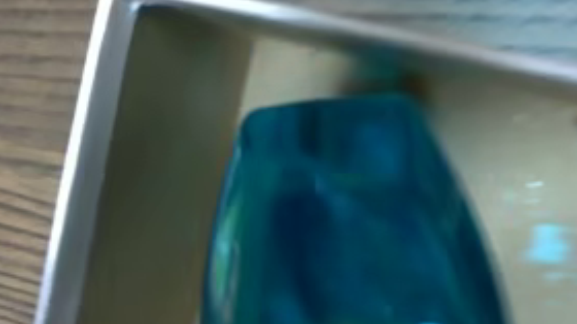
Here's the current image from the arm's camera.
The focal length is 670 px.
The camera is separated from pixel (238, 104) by 212 millimetres.
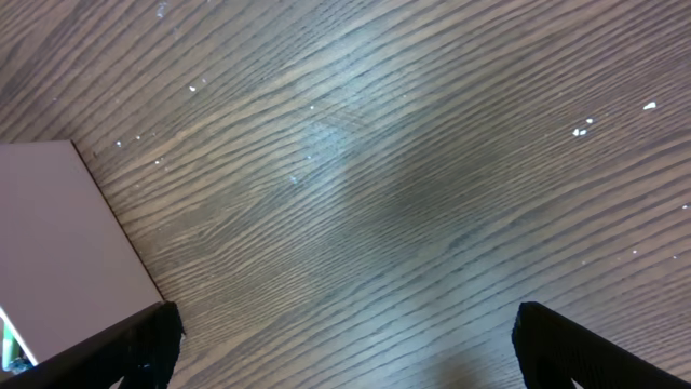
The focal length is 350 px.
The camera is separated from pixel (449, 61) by 230 millimetres.
